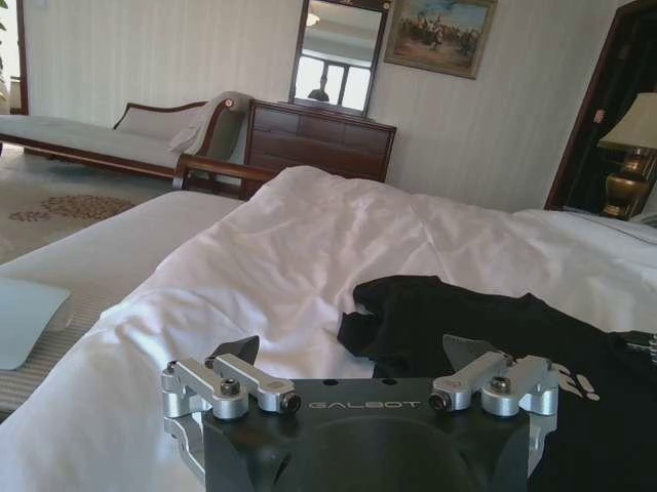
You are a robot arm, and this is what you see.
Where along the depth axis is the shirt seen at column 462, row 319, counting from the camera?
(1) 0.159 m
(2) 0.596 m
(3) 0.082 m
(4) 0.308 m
2
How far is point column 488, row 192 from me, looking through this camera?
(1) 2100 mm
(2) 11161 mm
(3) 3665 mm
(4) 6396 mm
3
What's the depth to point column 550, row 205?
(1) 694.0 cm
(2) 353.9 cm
2
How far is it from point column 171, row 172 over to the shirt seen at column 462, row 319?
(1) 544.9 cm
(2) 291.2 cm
2
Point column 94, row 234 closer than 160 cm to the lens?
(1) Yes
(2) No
1
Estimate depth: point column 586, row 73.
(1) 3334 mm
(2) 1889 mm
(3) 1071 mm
1
